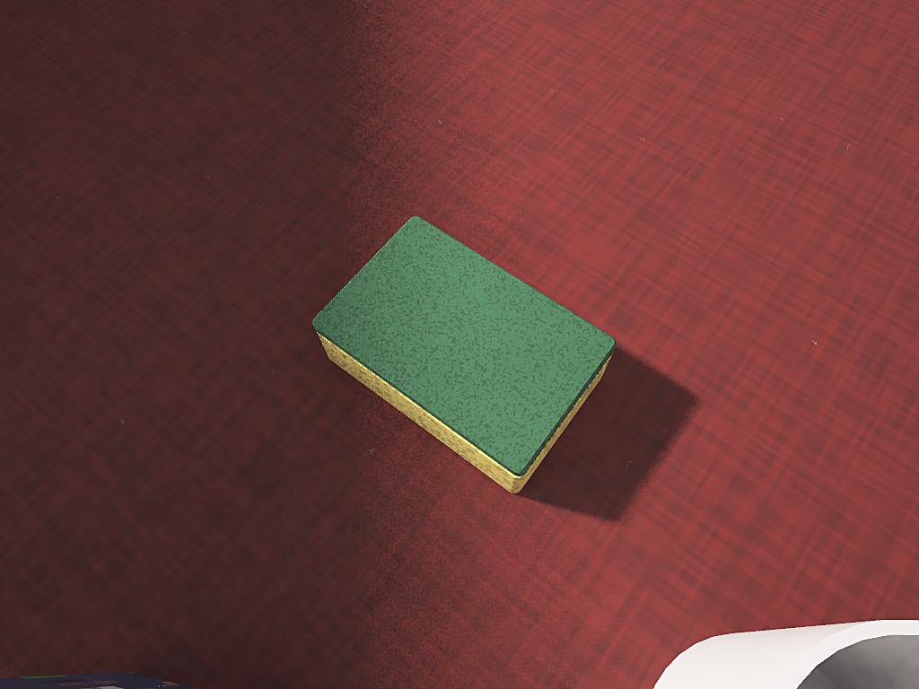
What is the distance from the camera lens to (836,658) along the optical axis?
19.5 cm

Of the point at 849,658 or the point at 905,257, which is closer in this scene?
the point at 849,658

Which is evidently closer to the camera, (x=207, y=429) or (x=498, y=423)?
(x=498, y=423)

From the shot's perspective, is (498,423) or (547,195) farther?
(547,195)

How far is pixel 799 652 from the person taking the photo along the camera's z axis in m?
0.141

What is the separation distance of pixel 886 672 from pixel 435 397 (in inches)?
6.09

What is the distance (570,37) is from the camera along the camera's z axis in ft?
1.165

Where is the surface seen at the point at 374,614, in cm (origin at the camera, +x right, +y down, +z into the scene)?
(-3.0, 9.6, 22.8)

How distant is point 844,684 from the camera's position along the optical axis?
0.207 meters

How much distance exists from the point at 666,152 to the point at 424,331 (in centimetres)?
16.6

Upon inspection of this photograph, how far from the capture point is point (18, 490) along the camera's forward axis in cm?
24.9

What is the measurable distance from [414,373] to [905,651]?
161mm

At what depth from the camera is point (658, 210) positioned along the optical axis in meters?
0.303

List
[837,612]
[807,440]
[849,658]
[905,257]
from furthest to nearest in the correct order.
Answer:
1. [905,257]
2. [807,440]
3. [837,612]
4. [849,658]

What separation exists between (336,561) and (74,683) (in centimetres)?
8.6

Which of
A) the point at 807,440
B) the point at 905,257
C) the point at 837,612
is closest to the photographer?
the point at 837,612

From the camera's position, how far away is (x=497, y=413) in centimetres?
22.6

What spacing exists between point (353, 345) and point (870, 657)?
18.5 cm

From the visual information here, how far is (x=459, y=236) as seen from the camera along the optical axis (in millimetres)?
298

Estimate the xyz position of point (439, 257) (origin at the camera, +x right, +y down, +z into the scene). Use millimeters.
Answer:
(-8, -35, 255)

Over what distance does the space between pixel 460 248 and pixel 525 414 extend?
74mm

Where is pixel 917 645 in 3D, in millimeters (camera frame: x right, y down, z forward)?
(107, 71, 151)

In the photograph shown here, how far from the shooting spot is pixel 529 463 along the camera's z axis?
0.219 metres
